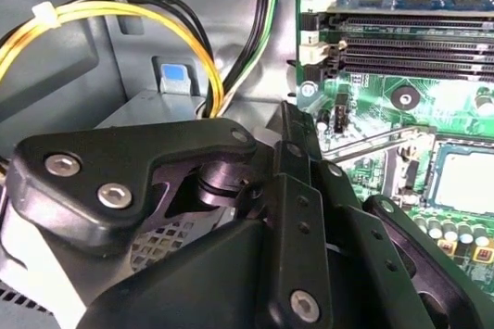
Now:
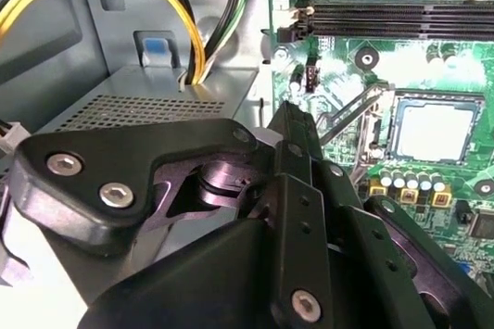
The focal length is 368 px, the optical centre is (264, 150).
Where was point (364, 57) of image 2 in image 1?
[402, 97]
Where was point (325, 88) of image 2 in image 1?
[356, 128]
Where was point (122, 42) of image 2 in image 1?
[141, 66]
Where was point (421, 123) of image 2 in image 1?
[465, 172]
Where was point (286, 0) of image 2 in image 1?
[316, 33]
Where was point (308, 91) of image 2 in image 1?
[336, 130]
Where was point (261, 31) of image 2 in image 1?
[288, 61]
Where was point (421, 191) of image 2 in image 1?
[460, 243]
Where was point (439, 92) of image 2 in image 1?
[489, 138]
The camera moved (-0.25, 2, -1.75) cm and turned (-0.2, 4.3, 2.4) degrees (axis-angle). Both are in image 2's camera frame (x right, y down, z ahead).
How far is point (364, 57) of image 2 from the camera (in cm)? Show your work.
Same point in image 1: (402, 97)
Lens distortion: small
Corrected for the turn = (402, 97) rotated by (0.2, -4.3, -2.4) degrees = (369, 92)
Parallax in y = 92 - 57 = 35 px
Pixels from centre = 92 - 150 = -58 px
Depth = (focal length * move down - pixels from centre * move ahead) / parallax = (368 * 2 - (-58) * (-1.75)) / 35 = (736 - 101.5) / 35 = 634.5 / 35 = 18.1 cm
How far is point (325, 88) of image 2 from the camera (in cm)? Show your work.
Same point in image 1: (356, 128)
Lens distortion: small
Corrected for the turn = (356, 128) rotated by (0.2, -4.3, -2.4) degrees = (326, 124)
Parallax in y = 124 - 88 = 36 px
Pixels from centre = 124 - 150 = -26 px
Depth = (focal length * move down - pixels from centre * move ahead) / parallax = (368 * 2 - (-26) * (-1.75)) / 36 = (736 - 45.5) / 36 = 690.5 / 36 = 19.2 cm
